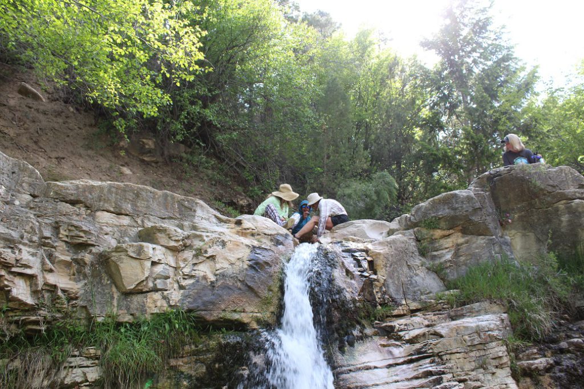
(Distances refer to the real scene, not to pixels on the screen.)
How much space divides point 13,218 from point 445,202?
23.0 feet

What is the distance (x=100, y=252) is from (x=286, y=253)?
282 cm

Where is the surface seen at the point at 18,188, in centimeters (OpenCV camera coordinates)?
(-348, -8, 529)

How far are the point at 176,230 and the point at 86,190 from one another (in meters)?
1.38

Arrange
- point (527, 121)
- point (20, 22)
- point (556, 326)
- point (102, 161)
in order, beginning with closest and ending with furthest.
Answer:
point (556, 326) < point (20, 22) < point (102, 161) < point (527, 121)

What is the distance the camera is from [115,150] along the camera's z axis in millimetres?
11656

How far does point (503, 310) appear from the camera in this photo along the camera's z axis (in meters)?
6.48

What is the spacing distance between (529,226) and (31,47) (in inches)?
440

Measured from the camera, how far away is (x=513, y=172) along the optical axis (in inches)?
321

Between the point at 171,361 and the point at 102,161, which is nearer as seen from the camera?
the point at 171,361

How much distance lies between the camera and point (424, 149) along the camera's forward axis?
1577 centimetres

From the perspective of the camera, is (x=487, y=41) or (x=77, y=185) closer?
(x=77, y=185)

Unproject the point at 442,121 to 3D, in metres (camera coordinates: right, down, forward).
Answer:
(6.00, -2.92, 16.64)

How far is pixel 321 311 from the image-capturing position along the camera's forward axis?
20.6 feet

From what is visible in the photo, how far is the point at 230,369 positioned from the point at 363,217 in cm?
822

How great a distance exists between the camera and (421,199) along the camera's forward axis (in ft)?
50.8

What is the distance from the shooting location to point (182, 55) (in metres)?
9.04

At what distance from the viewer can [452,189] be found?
14.7 m

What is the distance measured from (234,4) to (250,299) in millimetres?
9401

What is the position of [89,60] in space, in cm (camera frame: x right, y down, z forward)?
(-428, -283, 879)

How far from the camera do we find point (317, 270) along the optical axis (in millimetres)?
6691

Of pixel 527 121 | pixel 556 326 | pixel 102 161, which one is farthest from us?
pixel 527 121

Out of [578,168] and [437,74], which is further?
[437,74]
